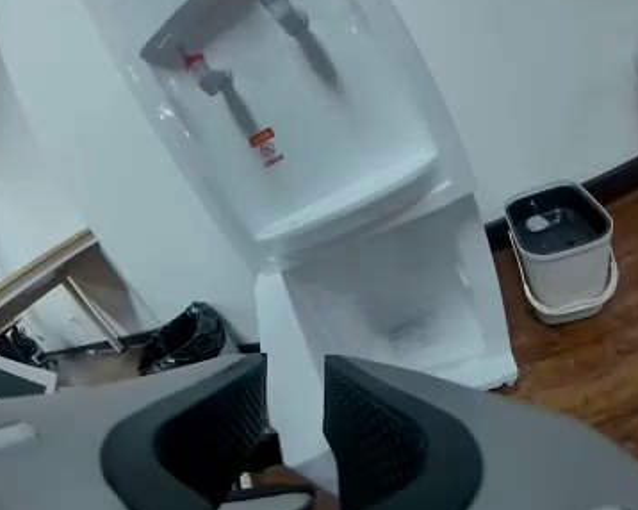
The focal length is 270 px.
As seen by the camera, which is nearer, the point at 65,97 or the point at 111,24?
the point at 111,24

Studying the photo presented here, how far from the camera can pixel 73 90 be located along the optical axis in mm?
458

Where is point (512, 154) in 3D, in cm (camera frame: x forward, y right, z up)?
(50.1, 43.4, 21.2)

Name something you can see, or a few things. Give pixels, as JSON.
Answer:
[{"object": "door", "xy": [287, 348]}]

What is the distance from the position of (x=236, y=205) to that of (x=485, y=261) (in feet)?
1.073

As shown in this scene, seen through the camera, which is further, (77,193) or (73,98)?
(77,193)

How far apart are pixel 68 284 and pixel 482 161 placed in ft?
7.539

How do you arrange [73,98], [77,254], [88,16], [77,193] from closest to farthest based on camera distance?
[88,16], [73,98], [77,193], [77,254]

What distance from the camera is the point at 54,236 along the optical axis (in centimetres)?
120.4

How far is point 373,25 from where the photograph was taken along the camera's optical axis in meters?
0.193

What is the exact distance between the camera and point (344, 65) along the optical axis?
0.770ft

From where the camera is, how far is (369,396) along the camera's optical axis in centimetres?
8.2

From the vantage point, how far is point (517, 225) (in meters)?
0.489

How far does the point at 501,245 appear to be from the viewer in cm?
60.6

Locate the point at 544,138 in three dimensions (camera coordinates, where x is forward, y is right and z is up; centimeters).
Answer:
(47.6, 51.7, 24.8)

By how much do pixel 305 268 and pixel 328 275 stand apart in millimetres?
33

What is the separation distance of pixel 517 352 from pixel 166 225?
800mm

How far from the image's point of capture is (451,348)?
1.343 feet
